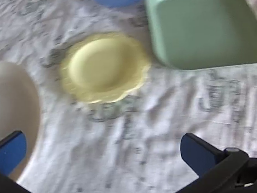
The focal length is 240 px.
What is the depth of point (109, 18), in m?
0.310
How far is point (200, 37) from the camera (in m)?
0.266
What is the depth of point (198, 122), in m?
0.210
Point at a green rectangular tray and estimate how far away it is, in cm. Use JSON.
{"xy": [206, 25], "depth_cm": 27.4}
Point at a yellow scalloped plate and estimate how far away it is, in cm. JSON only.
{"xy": [106, 67], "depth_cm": 26.5}
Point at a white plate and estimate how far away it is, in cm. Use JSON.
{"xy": [3, 103], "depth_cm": 25.9}
